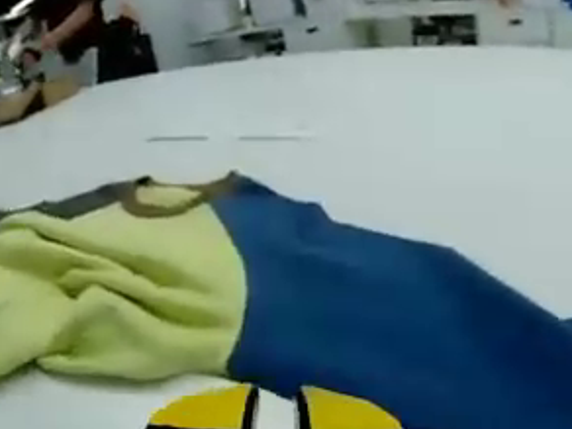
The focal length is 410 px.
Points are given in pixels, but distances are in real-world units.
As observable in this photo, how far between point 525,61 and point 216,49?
275.1 centimetres

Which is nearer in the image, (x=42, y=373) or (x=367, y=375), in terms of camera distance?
(x=367, y=375)

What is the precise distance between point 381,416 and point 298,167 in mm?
337

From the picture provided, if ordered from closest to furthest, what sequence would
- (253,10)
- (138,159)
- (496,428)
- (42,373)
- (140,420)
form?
(496,428), (140,420), (42,373), (138,159), (253,10)

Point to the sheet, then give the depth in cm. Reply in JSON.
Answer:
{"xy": [206, 138], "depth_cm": 54.9}

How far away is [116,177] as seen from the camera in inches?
19.03

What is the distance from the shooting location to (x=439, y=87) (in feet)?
1.955

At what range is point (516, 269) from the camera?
230mm

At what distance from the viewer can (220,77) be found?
0.973m

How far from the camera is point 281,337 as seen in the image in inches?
8.34

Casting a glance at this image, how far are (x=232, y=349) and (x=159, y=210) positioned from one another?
0.200m

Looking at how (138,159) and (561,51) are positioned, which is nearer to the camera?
(138,159)

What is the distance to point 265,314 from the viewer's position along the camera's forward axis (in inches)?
8.99

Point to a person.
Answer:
(69, 4)

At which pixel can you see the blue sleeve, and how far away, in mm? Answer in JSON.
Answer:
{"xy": [480, 347], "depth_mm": 181}

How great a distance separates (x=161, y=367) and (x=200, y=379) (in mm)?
22

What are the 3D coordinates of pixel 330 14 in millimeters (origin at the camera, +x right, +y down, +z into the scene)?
(275, -1191, 2279)

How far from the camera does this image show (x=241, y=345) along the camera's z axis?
0.682 feet

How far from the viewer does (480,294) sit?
206 millimetres

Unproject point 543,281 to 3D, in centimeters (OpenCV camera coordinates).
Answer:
(15.5, 4.2, 21.4)
